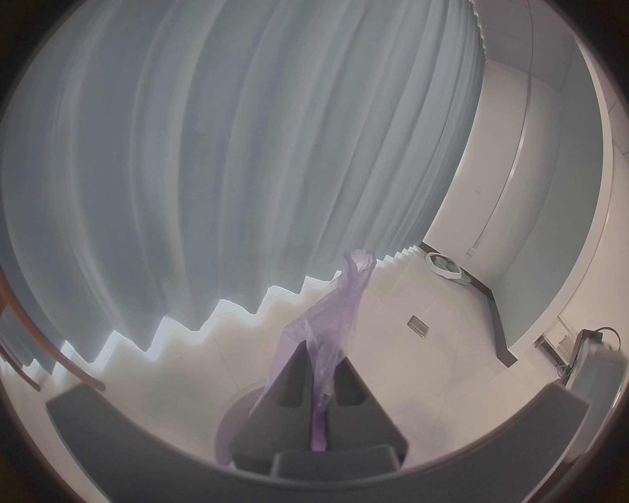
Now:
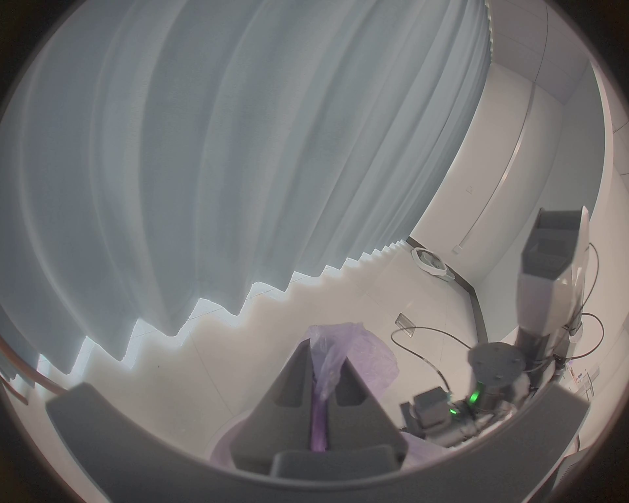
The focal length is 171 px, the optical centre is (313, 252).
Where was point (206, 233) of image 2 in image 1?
[229, 237]
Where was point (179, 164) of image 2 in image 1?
[206, 181]
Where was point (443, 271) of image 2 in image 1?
[458, 274]
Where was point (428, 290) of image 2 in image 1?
[443, 293]
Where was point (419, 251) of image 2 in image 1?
[432, 255]
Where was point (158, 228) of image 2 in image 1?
[190, 232]
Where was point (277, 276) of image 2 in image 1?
[291, 281]
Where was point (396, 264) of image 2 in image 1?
[409, 269]
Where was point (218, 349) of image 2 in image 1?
[236, 345]
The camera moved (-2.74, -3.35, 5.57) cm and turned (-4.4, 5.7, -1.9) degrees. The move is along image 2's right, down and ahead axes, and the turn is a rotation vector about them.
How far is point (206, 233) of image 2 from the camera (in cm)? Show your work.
In image 1: (229, 237)
Lens distortion: too large to triangulate
Depth ≈ 29.9 cm
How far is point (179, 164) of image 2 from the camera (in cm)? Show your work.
In image 1: (206, 181)
Lens distortion: too large to triangulate
Depth ≈ 20.6 cm
